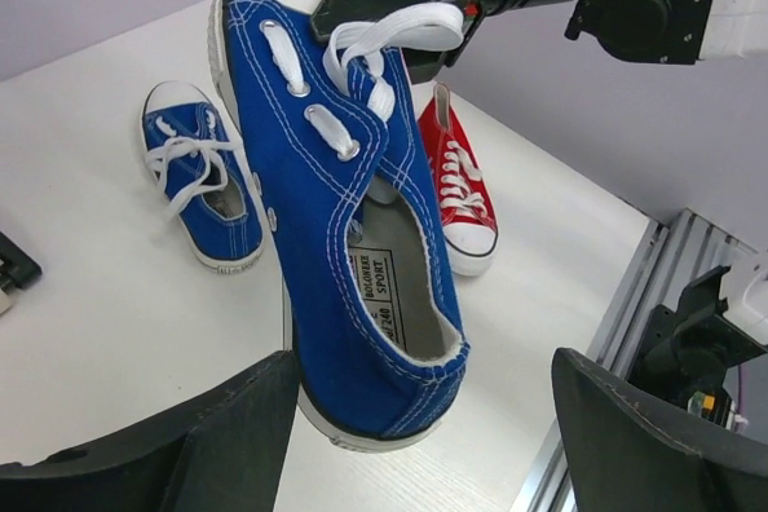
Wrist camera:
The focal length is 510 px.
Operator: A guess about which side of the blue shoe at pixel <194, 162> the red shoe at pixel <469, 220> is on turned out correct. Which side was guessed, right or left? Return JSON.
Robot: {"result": "right"}
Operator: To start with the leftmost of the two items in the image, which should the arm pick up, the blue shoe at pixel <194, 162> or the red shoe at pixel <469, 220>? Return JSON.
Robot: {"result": "the blue shoe"}
